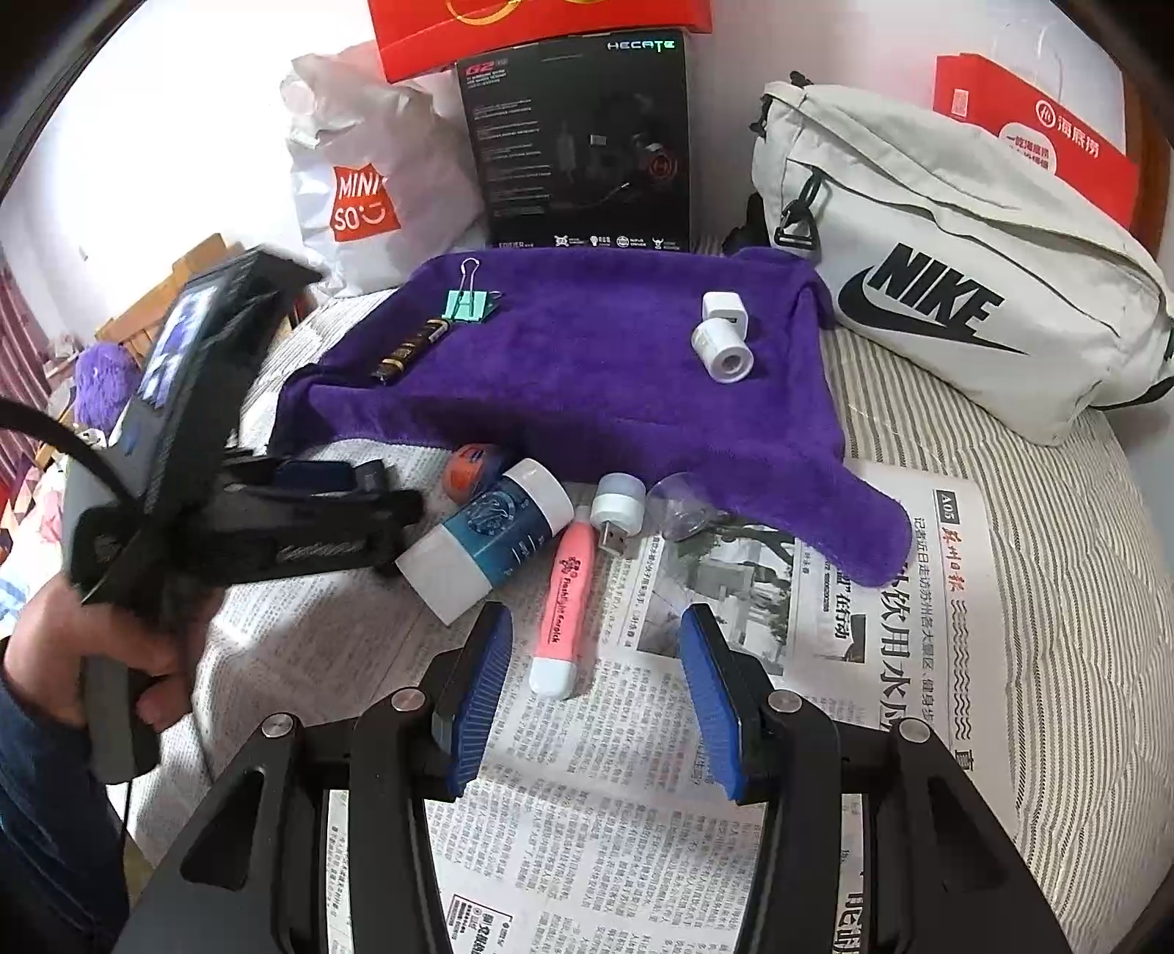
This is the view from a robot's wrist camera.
### Can I get the width of the small USB light at pixel x=617, y=511?
23 millimeters

### Can I get the width of the blue-and-white bottle at pixel x=489, y=540?
34 millimeters

### What distance separates the white Miniso bag at pixel x=367, y=199 from the camera?
315 millimeters

### Say which is more distant from the camera: the pink tube at pixel x=562, y=610 or the white charger at pixel x=725, y=309.
the white charger

